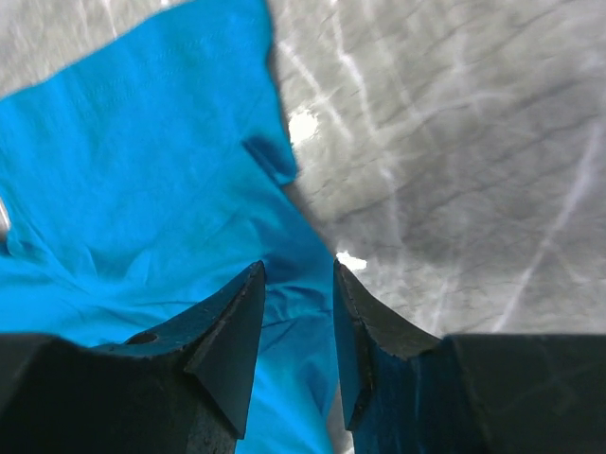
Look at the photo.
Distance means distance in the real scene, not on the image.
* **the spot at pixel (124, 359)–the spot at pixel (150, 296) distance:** 172 millimetres
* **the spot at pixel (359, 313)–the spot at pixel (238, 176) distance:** 92 millimetres
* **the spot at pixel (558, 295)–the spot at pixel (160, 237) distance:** 178 millimetres
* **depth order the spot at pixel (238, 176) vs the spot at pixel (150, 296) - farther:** The spot at pixel (150, 296)
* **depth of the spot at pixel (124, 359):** 43 millimetres
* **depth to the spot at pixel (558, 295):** 142 millimetres
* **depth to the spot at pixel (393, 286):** 161 millimetres
